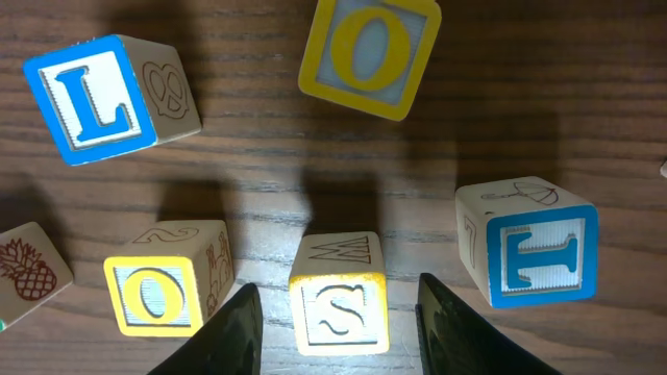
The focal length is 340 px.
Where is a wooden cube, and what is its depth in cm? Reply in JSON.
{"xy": [170, 275], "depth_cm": 10.5}
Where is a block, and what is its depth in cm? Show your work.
Location: (109, 88)
Edge pixels: (94, 40), (129, 151)
Apparent size = sqrt((129 - 94)^2 + (151 - 40)^2) = 116 px
Actual size: about 3.0 cm
Depth = focal length * actual size / apparent size = 340 * 3.0 / 116 = 8.8 cm
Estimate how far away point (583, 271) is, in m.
0.096
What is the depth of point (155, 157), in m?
0.127
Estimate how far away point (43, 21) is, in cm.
11.6
